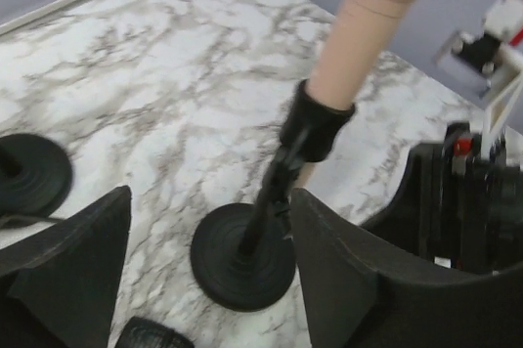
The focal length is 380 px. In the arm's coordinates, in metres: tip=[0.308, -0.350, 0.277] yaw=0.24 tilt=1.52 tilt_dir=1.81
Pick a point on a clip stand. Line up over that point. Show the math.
Clip stand: at (25, 170)
Going straight down, the gripper lands at: (183, 333)
Error right in the picture ≈ -0.179 m
Error up in the picture ≈ 0.149 m
Picture right, in the arm's axes = (cos(yaw), sin(yaw)) = (cos(0.24), sin(0.24)) = (0.971, 0.238)
Picture up, in the arm's axes = (-sin(yaw), cos(yaw)) = (-0.238, 0.971)
Move = error right * picture right + error up * picture up = -0.179 * (0.971, 0.238) + 0.149 * (-0.238, 0.971) = (-0.209, 0.102) m
Target = tip + move = (0.308, -0.350) + (-0.209, 0.102) = (0.099, -0.248) m
Distance to move = sqrt((-0.209)^2 + 0.102^2) = 0.233 m
Lined up already (within 0.02 m)? 0.233 >= 0.02, so no
